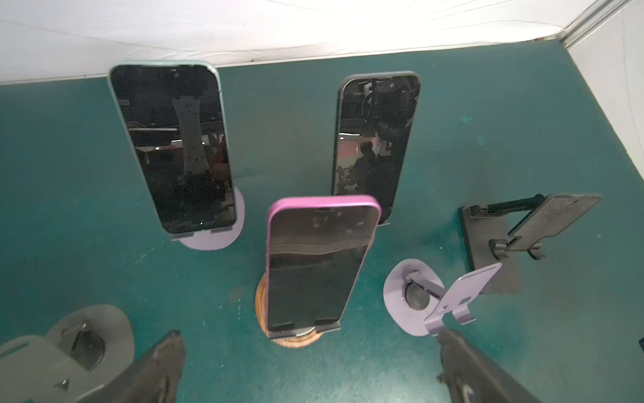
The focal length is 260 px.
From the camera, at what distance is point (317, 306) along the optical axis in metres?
0.22

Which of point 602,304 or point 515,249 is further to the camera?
point 602,304

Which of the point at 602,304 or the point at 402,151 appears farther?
the point at 602,304

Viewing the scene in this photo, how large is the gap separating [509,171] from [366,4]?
331 millimetres

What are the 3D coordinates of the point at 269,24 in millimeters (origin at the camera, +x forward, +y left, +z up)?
(361, 75, 230)

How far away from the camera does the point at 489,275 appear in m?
0.26

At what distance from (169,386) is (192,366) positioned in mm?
232

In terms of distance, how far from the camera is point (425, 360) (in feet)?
1.06

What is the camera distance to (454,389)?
0.295 ft

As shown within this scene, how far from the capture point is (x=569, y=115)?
50.5 cm

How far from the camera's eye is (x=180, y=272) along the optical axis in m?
0.29

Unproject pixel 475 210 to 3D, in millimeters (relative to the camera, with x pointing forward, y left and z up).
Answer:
(379, -216, -12)

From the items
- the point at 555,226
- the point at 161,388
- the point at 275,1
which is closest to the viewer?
the point at 161,388

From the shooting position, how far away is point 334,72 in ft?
1.36

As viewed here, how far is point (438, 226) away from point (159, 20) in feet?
1.46

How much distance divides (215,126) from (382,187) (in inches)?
6.32

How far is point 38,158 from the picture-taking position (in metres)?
0.29

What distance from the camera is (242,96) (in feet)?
1.21

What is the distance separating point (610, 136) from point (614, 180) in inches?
3.52

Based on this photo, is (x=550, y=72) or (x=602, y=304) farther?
(x=550, y=72)

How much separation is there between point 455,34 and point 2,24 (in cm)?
62.9

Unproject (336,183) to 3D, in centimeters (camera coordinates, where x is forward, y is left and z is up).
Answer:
(24.5, -1.3, 1.6)

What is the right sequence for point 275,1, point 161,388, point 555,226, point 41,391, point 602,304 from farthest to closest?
point 602,304
point 275,1
point 555,226
point 41,391
point 161,388
